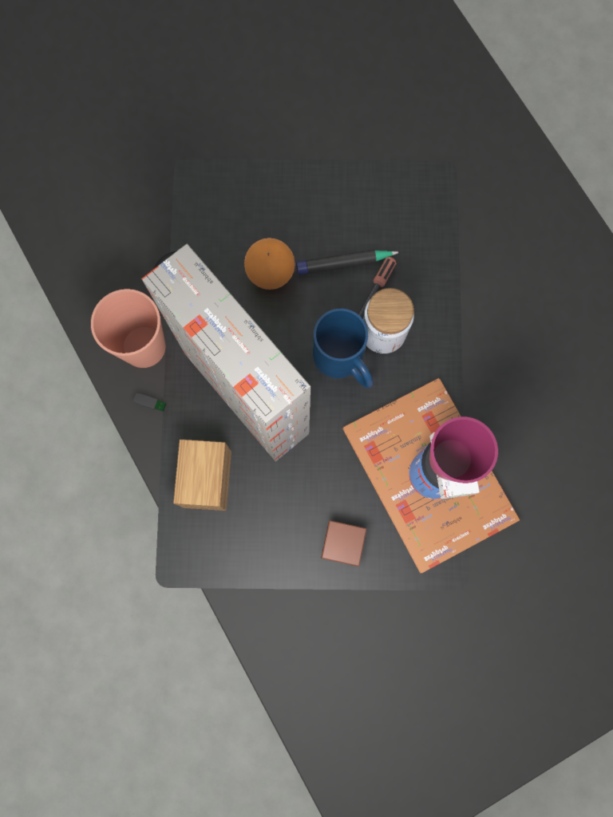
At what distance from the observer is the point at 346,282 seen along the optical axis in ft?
3.629

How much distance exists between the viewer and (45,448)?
198.2 cm

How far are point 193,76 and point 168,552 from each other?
69.6 centimetres

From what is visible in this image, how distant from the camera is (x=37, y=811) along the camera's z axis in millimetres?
1820

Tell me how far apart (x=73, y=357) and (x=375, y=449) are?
121.2 centimetres

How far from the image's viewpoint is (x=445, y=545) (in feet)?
3.364

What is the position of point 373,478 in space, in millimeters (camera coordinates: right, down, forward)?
(88, 92, 1042)

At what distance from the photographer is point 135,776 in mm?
1835

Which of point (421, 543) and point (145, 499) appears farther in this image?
point (145, 499)

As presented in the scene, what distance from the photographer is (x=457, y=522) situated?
40.59 inches

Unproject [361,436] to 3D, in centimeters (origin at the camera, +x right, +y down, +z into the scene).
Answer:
(7.4, 3.8, 105.2)

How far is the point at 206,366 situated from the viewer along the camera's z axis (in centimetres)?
89.8

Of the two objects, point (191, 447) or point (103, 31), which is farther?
point (103, 31)

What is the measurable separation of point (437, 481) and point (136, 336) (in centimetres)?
46.0

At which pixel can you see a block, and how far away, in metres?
(203, 475), 0.968 metres

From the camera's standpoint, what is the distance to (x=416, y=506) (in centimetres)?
103.5

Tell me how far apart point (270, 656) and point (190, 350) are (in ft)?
1.326

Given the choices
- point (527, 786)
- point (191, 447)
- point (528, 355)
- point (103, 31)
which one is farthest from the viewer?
point (527, 786)
